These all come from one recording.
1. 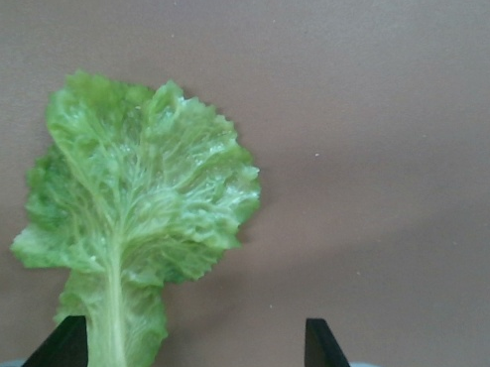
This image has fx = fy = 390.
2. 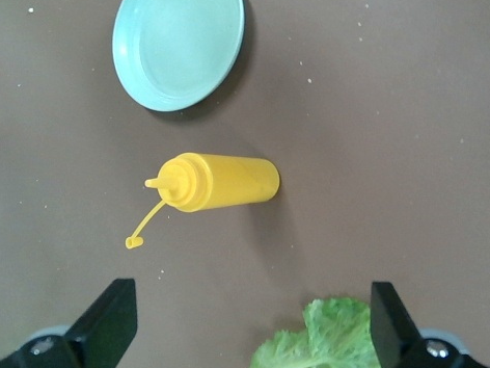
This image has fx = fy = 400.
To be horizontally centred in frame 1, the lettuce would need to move right.
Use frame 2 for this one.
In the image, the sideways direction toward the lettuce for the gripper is right.
